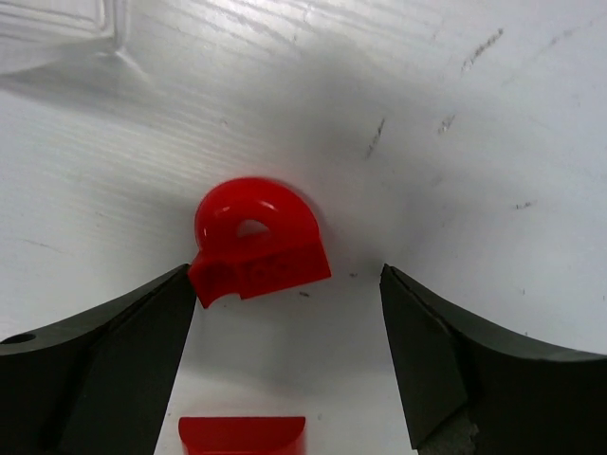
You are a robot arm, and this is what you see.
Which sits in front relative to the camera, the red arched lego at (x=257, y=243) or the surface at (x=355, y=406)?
The red arched lego at (x=257, y=243)
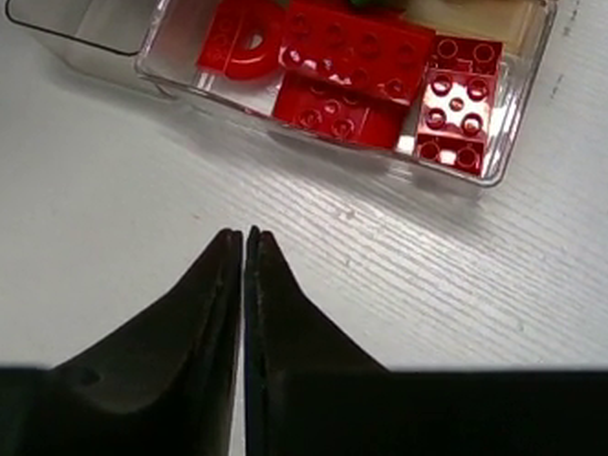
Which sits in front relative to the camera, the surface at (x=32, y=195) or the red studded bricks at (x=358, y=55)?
The red studded bricks at (x=358, y=55)
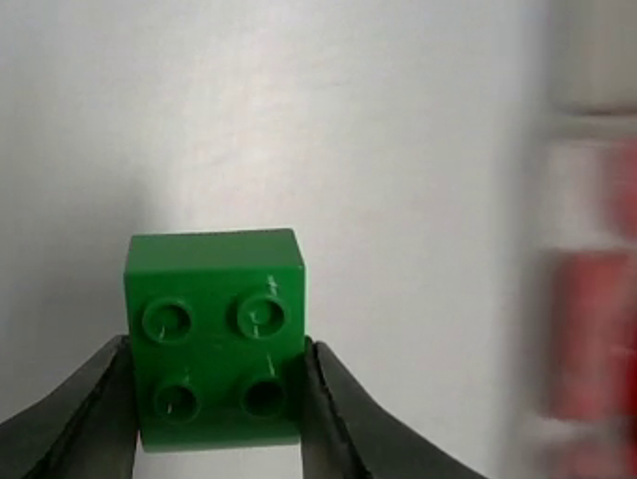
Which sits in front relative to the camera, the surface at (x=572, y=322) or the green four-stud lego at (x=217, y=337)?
The green four-stud lego at (x=217, y=337)
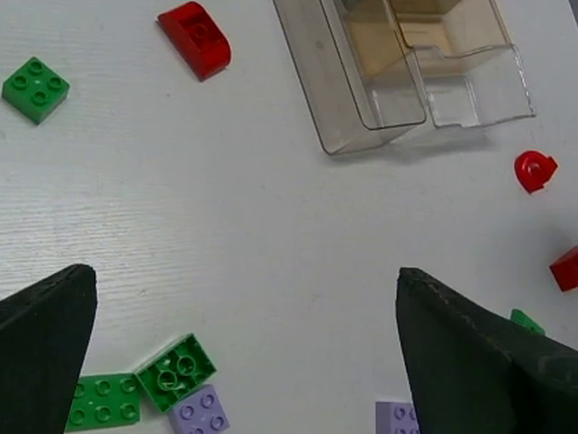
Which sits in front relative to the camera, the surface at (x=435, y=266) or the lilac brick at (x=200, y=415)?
The lilac brick at (x=200, y=415)
